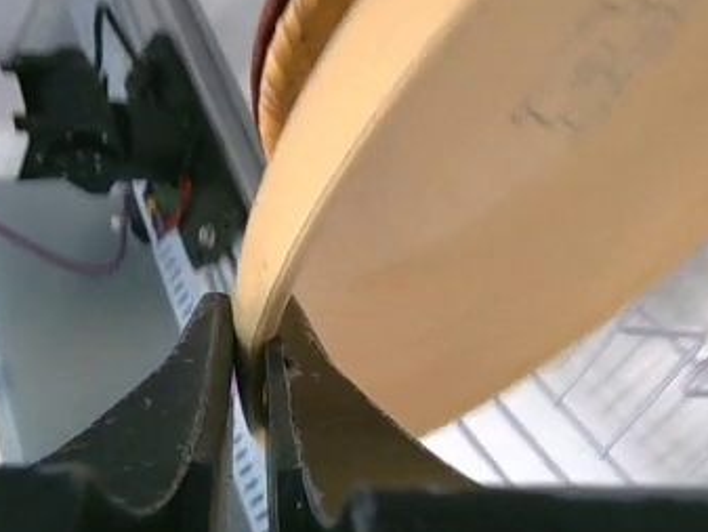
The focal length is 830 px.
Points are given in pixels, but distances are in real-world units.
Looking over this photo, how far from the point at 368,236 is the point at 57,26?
2.421 ft

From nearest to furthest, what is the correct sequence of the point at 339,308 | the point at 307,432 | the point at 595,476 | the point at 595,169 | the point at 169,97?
the point at 307,432
the point at 339,308
the point at 595,169
the point at 595,476
the point at 169,97

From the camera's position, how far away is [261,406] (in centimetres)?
9.5

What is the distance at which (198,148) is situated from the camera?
61.7 cm

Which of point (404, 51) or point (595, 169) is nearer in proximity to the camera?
point (404, 51)

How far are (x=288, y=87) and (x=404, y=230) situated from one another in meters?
0.13

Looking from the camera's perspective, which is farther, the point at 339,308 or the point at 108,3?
the point at 108,3

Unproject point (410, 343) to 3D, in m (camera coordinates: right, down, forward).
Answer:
(0.013, 0.019, 0.207)

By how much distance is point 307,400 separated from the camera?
0.315 feet

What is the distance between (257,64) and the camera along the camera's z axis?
0.30m

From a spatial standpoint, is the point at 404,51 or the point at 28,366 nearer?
the point at 404,51

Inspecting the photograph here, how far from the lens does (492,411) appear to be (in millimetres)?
453

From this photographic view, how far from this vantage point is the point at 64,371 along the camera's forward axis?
0.80 meters

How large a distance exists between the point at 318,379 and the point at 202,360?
16 millimetres

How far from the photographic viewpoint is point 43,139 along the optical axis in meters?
0.51

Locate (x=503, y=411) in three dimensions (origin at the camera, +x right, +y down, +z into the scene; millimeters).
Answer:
(77, 75, 446)

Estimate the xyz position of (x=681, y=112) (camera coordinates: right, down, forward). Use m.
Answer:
(0.083, -0.039, 0.214)

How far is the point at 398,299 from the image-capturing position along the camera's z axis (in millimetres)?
194

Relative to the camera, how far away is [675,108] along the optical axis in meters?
0.21

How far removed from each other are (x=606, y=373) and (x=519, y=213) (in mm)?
223

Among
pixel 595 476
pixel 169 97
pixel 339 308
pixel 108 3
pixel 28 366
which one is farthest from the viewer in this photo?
pixel 28 366

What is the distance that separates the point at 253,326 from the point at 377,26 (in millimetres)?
46

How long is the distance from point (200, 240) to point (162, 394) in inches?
20.95
